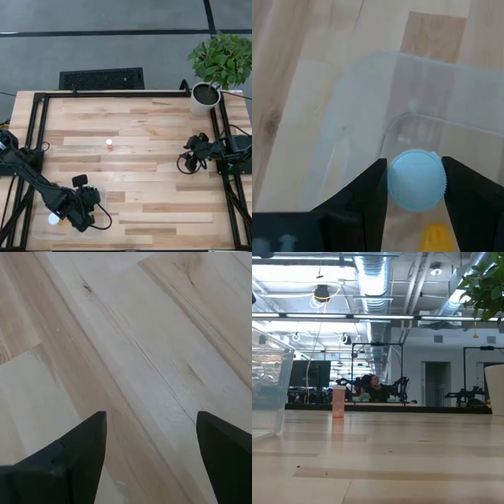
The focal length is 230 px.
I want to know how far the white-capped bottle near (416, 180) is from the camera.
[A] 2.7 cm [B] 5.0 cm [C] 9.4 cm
C
